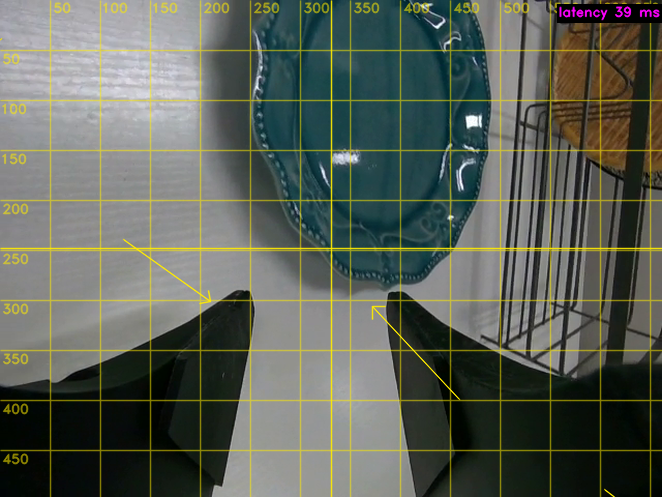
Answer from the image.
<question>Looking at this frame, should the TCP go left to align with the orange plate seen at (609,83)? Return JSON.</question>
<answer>{"value": false}</answer>
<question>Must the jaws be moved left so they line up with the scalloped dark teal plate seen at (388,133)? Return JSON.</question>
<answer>{"value": false}</answer>
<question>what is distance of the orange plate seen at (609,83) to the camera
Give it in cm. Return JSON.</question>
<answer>{"value_cm": 36.9}</answer>
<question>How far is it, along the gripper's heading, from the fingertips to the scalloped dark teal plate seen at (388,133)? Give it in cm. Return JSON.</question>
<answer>{"value_cm": 12.8}</answer>
